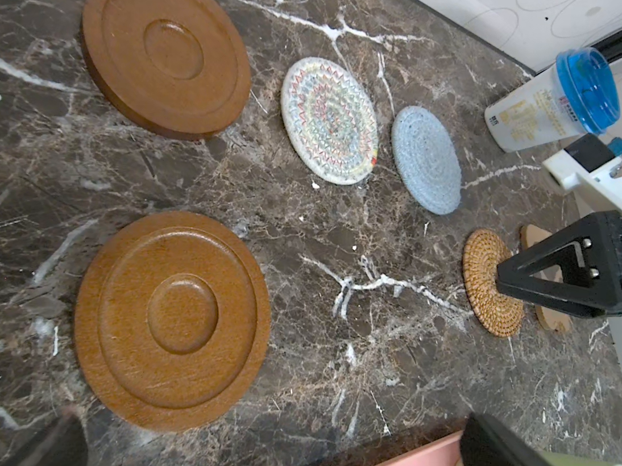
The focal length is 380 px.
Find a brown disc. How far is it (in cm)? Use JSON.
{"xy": [171, 309], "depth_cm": 21.2}
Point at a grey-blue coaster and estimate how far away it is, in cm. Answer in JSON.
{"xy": [425, 155], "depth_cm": 38.3}
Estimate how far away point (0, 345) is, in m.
0.172
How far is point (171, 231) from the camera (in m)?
0.217
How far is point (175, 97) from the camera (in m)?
0.240
